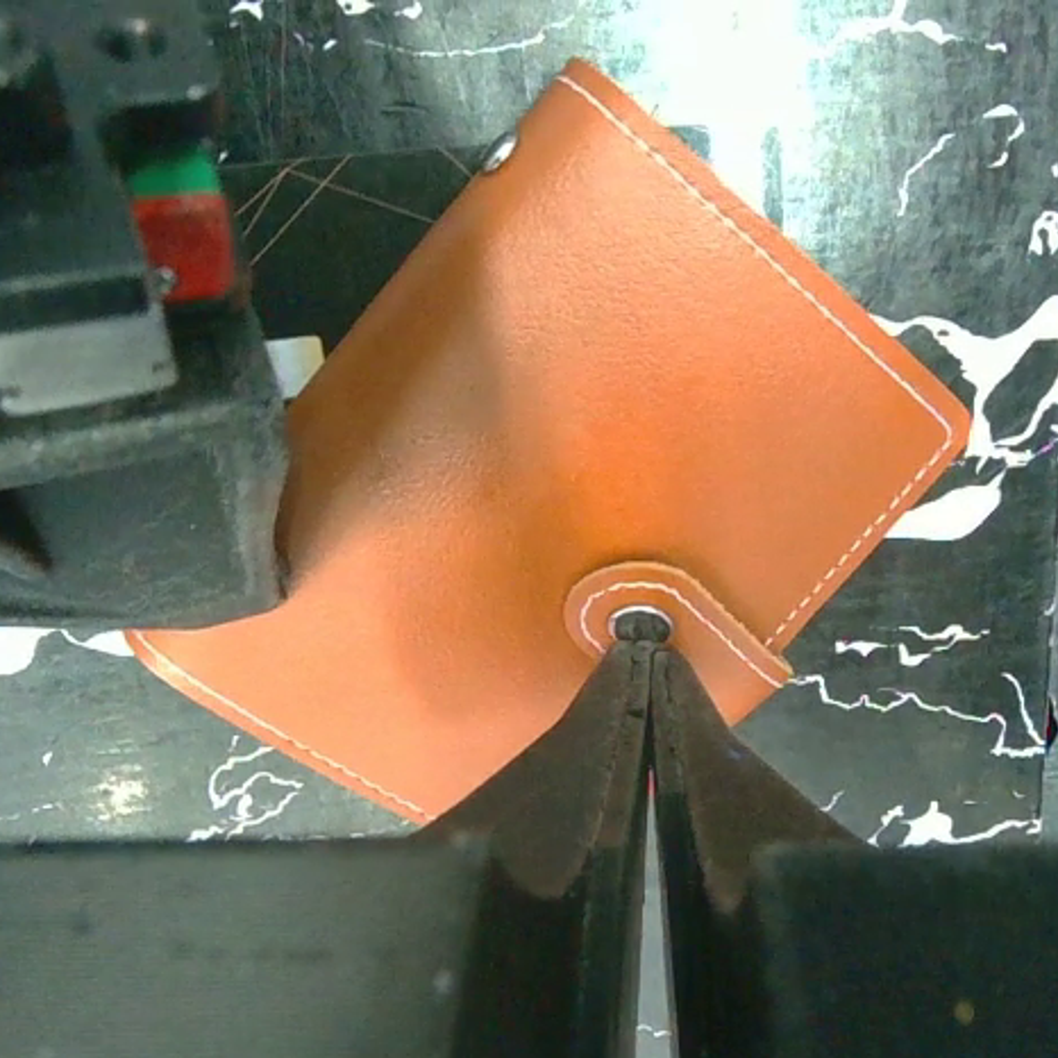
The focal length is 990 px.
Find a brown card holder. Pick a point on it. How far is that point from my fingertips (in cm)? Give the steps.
Where the fingertips would meet: pixel (645, 671), depth ≈ 14.9 cm
Brown card holder: pixel (616, 421), depth ≈ 13.7 cm
Forward = object depth - fingertip depth = 13.7 - 14.9 = -1.2 cm
Right of the fingertips ≈ -0.4 cm
Down from the fingertips ≈ -3.6 cm
Distance = √(forward² + right² + down²) = √((-1.2)² + (-0.4)² + (-3.6)²) = 3.8 cm
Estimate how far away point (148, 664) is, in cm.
14.4
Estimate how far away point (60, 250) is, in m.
0.047
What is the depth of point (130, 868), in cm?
3.3
